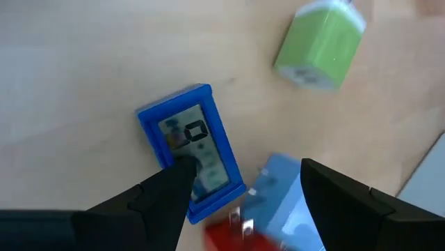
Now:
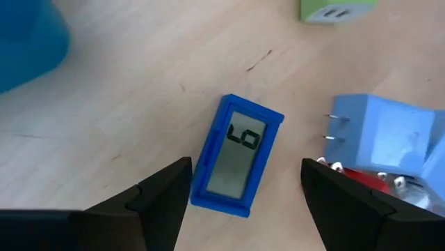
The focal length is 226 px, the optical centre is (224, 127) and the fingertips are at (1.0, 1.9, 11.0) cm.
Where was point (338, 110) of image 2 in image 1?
[271, 168]
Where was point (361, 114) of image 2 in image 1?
[289, 181]
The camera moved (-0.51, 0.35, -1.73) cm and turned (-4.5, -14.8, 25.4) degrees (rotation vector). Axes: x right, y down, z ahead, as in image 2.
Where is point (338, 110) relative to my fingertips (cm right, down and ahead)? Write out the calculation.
Match in image 1: (271, 168)
Lens distortion: small
Without the rotation = (271, 168) rotated by (4.5, 14.8, -25.4) degrees = (345, 114)
Disparity in x = 345 - 338 = 7 px, too small to triangulate
Depth ≈ 14.9 cm
Right of the camera = (x - centre x) · depth / focal length = (338 - 224) · 14.9 / 226 = 7.5 cm
Down from the camera = (y - centre y) · depth / focal length = (110 - 127) · 14.9 / 226 = -1.1 cm
Offset = (right, down, depth) - fingertips = (7.5, -1.1, 14.9) - (1.0, 1.9, 11.0) = (6.5, -3.0, 3.9) cm
Between the fingers? no
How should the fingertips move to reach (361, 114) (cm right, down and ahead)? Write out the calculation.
Match in image 1: (289, 181)
Lens distortion: small, but the parallax is too slight for a reliable depth
Depth ≈ 13.3 cm
Right of the camera = (x - centre x) · depth / focal length = (361 - 224) · 13.3 / 226 = 8.1 cm
Down from the camera = (y - centre y) · depth / focal length = (114 - 127) · 13.3 / 226 = -0.8 cm
Offset = (right, down, depth) - fingertips = (8.1, -0.8, 13.3) - (1.0, 1.9, 11.0) = (7.1, -2.7, 2.3) cm
Between the fingers? no
